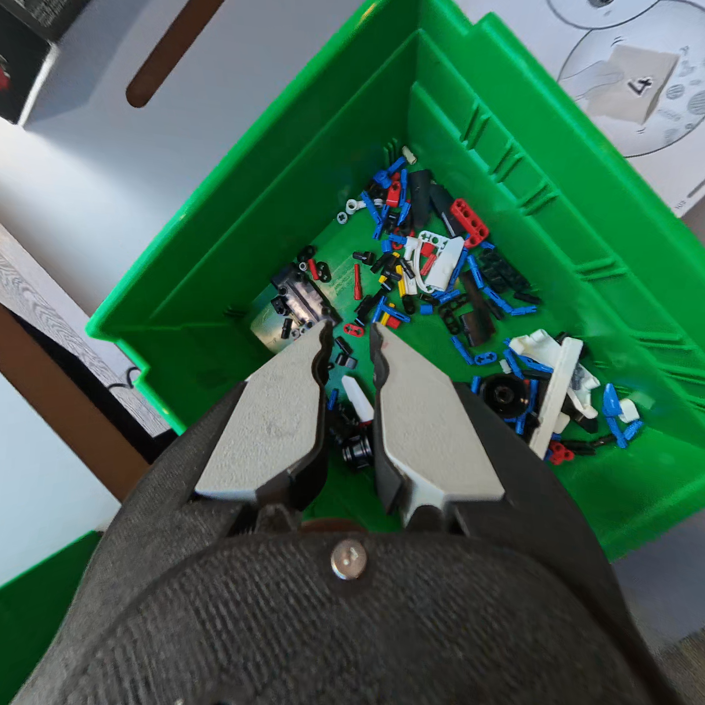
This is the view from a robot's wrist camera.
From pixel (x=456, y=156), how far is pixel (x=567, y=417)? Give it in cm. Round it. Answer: That's roughly 19 centimeters.
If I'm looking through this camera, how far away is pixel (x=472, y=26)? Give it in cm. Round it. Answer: Its depth is about 11 centimeters.
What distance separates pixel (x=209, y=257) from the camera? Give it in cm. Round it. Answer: 16 centimeters.
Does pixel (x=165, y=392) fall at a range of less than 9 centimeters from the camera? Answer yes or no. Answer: No.
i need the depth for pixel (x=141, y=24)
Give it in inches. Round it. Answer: I'd estimate 9 inches.
